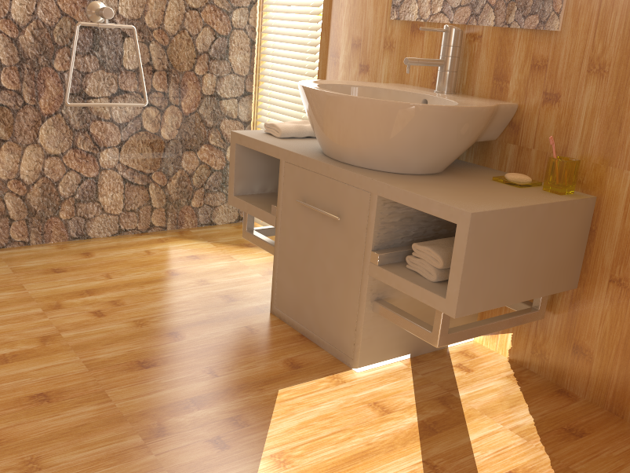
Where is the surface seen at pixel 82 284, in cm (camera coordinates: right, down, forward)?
(-83, 17, 249)

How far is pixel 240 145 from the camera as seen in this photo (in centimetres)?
247

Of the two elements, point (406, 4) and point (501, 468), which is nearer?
point (501, 468)

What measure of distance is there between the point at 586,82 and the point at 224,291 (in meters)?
1.39

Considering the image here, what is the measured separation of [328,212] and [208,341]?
1.79 ft

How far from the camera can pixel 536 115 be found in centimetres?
202

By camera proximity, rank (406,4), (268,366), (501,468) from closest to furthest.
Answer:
1. (501,468)
2. (268,366)
3. (406,4)

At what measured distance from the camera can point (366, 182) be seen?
1895mm

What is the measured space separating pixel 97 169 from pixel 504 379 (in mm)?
1824

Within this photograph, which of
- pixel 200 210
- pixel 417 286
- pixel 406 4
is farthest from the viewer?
pixel 200 210

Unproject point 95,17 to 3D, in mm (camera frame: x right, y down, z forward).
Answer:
(-843, -838, 2690)

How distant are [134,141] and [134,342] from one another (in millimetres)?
1146

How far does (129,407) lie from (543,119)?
4.54 feet

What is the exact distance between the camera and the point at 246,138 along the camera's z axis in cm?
239

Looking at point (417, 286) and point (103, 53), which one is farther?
point (103, 53)

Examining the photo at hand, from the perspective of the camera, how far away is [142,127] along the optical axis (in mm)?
2951

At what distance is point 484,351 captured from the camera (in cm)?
223

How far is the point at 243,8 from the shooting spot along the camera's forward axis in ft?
10.1

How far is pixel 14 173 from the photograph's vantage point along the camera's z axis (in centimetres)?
270

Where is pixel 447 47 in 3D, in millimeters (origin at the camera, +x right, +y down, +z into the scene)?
(410, -583, 2171)

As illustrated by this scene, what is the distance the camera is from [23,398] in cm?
174

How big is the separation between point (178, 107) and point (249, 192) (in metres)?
0.71

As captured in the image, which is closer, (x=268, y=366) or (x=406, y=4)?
(x=268, y=366)
